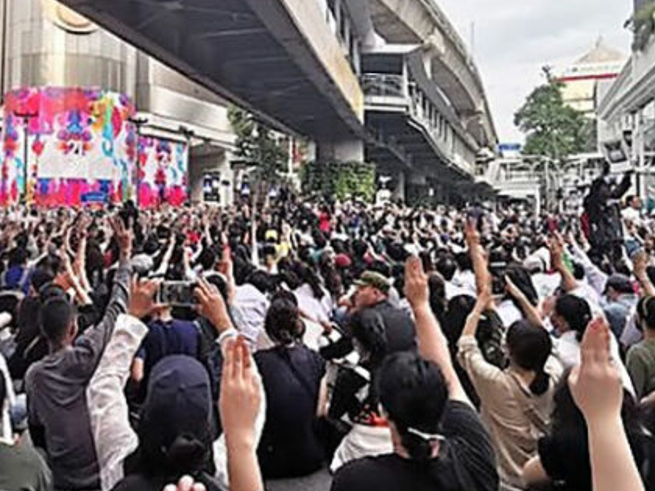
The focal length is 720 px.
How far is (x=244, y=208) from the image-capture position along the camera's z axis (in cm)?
2426

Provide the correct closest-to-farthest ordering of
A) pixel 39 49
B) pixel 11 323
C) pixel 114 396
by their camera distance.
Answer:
pixel 114 396, pixel 11 323, pixel 39 49

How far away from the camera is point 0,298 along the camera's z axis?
6.76 meters

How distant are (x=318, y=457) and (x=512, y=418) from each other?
122 centimetres

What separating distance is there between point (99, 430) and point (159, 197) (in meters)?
42.5

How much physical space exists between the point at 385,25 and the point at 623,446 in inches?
1423

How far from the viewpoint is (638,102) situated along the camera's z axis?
54108mm

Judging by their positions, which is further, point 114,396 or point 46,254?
point 46,254

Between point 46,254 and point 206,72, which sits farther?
point 206,72

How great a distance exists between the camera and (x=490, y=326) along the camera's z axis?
513cm

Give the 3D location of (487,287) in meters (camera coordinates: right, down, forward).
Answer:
(0.94, 0.26, 4.57)

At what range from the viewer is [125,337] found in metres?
3.06

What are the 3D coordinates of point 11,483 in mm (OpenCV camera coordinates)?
(-1010, 768, 2142)

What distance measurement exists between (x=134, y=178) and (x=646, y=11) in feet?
110

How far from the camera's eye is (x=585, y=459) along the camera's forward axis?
8.18ft

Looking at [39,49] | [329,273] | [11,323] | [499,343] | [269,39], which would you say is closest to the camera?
[499,343]

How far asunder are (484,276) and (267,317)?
4.47 ft

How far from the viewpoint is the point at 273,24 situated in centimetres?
1304

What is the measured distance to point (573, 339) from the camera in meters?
4.57

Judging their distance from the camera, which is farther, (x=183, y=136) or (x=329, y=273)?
(x=183, y=136)

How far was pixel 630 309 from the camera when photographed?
6.24 meters

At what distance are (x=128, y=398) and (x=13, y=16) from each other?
44.5m

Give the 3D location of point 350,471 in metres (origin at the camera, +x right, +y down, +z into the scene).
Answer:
(0.07, 0.73, 2.31)
